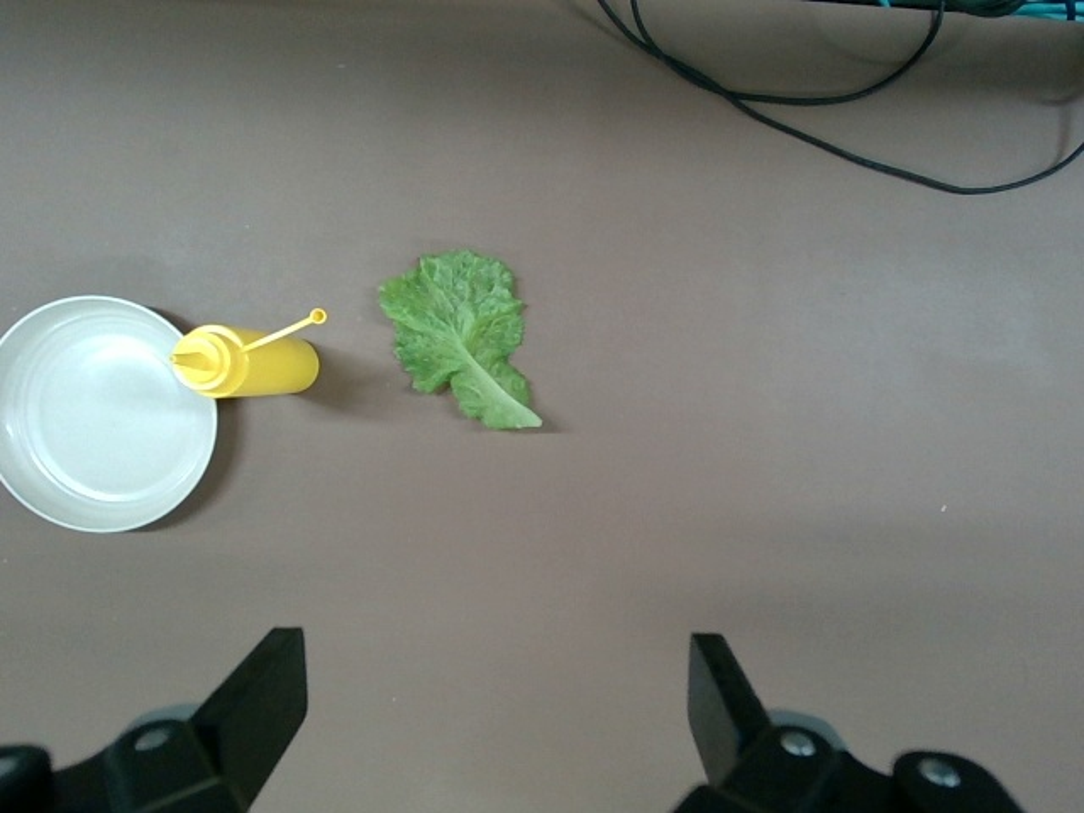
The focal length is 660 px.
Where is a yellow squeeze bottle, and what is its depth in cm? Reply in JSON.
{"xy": [227, 363], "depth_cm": 41.5}
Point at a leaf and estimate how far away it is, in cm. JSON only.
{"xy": [453, 309], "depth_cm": 54.4}
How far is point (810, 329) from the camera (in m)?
0.559
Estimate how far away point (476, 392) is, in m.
0.542
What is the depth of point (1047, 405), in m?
0.562
